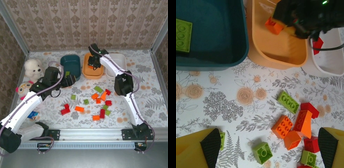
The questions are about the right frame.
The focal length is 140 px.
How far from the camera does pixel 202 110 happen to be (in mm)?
267

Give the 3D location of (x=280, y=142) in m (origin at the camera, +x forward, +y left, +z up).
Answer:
(0.333, -0.052, -0.145)

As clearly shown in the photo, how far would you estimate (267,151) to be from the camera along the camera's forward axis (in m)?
0.292

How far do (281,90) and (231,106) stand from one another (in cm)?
14.5

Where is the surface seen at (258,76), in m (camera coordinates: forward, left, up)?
(0.346, 0.004, 0.020)

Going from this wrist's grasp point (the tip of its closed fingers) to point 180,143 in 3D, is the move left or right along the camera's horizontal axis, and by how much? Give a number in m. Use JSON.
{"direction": "left", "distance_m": 0.048}

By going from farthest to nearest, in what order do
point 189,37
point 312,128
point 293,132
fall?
point 312,128
point 293,132
point 189,37

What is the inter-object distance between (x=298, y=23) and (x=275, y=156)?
0.296m

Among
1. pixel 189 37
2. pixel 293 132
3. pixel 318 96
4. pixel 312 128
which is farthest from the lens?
pixel 318 96

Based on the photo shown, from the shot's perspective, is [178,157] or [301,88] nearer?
[178,157]

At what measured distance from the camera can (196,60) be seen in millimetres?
279

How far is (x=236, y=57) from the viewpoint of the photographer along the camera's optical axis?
302 millimetres

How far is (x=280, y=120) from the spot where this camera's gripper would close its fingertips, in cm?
25.1

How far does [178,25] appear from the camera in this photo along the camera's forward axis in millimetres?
266

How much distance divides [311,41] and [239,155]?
1.103ft

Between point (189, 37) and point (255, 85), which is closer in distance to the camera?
point (189, 37)

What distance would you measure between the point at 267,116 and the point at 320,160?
21.9cm

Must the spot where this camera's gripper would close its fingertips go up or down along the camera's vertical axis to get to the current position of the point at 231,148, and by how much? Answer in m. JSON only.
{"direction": "down", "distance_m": 0.095}

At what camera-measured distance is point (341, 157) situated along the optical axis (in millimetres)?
64

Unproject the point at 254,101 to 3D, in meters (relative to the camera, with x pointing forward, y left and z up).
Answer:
(0.324, 0.013, -0.043)

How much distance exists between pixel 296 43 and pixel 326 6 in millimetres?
169

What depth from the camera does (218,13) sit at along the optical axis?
0.326 m

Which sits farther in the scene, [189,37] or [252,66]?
[252,66]

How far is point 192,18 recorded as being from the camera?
294 millimetres

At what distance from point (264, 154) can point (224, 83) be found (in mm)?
172

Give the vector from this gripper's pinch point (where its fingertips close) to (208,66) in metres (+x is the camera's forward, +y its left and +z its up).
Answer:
(0.133, 0.090, 0.063)

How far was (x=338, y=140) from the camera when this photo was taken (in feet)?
0.221
